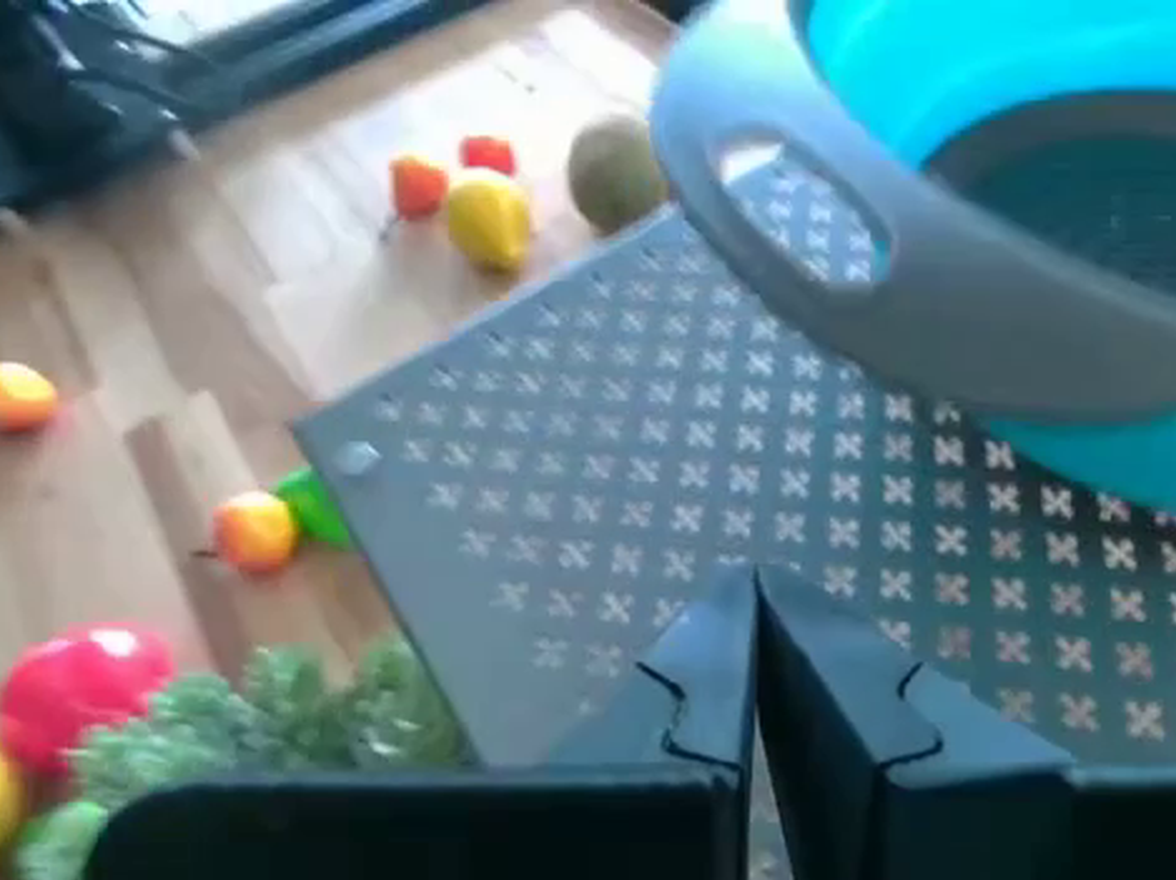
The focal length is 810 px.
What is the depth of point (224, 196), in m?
0.486
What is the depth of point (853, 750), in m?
0.063
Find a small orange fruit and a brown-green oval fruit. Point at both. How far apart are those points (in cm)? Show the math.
Small orange fruit: pixel (8, 389), depth ≈ 38.5 cm
Brown-green oval fruit: pixel (615, 179), depth ≈ 40.2 cm
Gap in the image plane ≈ 30.9 cm
Depth gap = 40.2 - 38.5 = 1.7 cm
Distance = √(gap in the image plane² + depth gap²) = √(30.9² + 1.7²) = 30.9 cm
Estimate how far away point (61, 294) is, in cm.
44.9
